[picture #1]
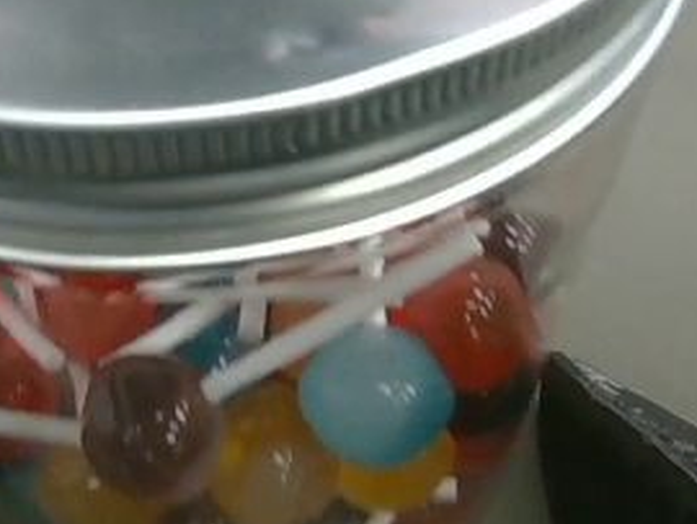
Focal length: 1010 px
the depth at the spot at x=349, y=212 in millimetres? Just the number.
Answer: 62
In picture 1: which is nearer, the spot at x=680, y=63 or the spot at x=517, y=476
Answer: spot at x=517, y=476
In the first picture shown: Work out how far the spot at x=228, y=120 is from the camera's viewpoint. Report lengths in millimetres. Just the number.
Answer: 55
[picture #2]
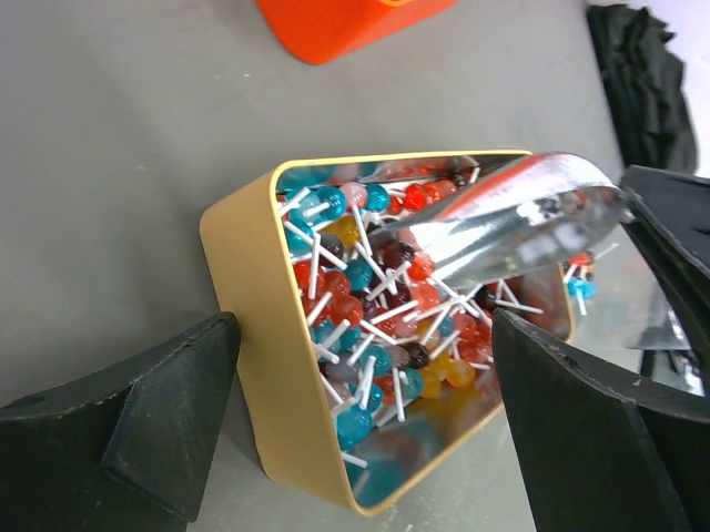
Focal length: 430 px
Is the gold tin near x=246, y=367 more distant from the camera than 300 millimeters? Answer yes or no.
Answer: no
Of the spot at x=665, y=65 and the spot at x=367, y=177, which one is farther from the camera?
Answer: spot at x=665, y=65
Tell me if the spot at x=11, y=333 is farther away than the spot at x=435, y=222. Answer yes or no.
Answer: no
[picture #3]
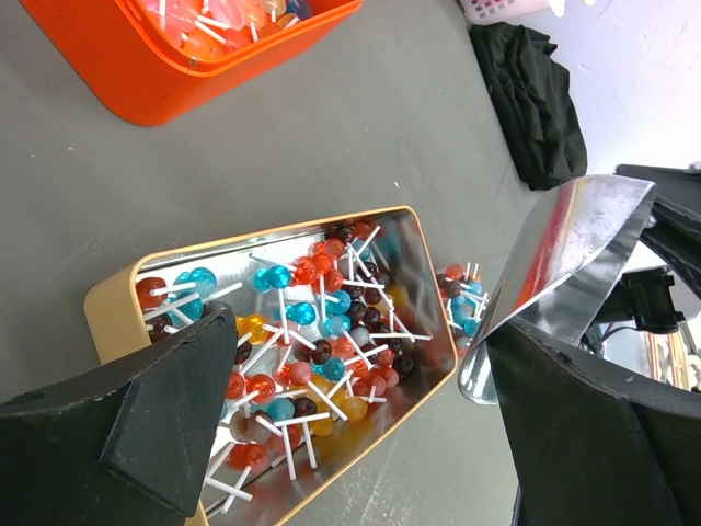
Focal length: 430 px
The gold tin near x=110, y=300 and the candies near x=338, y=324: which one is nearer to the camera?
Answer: gold tin
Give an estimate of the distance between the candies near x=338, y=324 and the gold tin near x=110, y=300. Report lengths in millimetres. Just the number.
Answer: 138
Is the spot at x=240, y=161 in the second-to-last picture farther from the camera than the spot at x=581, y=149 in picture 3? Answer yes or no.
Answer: no
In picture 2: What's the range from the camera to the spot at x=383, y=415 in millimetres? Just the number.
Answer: 183
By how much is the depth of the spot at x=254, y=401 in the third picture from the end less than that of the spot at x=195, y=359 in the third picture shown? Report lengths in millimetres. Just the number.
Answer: 21
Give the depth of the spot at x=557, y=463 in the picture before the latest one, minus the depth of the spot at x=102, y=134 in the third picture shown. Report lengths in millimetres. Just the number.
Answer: -99
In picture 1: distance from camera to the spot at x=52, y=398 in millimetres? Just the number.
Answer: 95
